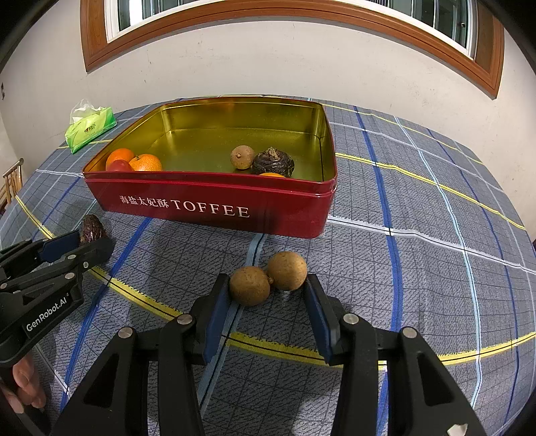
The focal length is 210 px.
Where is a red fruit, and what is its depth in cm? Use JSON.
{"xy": [118, 165], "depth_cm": 14.4}
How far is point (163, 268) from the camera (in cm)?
13.5
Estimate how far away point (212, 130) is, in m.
0.269
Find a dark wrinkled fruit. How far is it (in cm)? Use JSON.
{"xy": [270, 161], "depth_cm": 17.5}
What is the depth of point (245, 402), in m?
0.082
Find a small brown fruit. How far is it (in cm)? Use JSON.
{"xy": [287, 267], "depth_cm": 11.1}
